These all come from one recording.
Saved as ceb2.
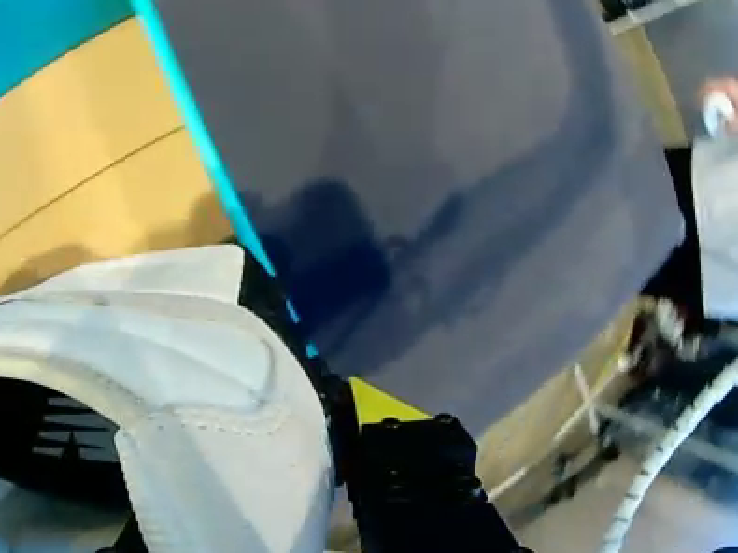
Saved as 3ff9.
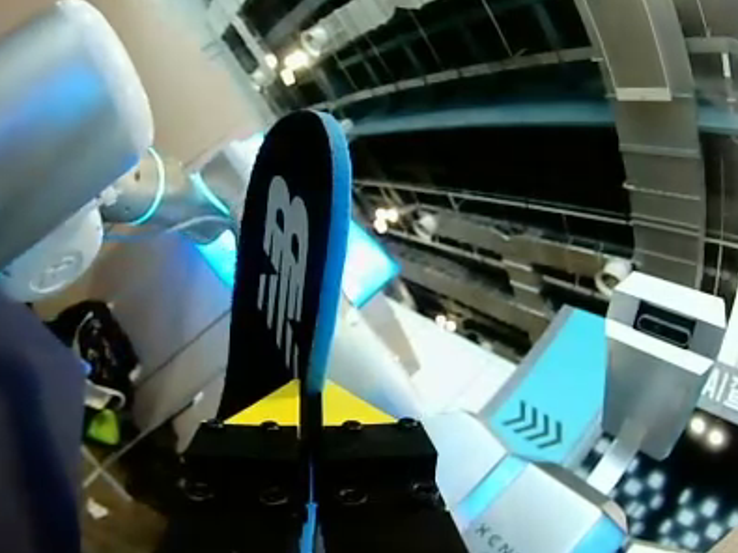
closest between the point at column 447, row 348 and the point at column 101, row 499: the point at column 101, row 499
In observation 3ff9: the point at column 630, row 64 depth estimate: 292.1 centimeters
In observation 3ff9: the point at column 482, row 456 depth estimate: 51.5 centimeters
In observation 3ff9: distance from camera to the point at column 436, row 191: 654.9 centimeters
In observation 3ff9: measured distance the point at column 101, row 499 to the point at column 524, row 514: 189.8 centimeters
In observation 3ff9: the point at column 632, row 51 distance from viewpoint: 279.6 centimeters
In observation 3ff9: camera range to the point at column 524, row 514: 35.6 centimeters
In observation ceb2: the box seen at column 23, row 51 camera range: 21.5 centimeters
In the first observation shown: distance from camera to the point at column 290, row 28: 33.7 centimeters
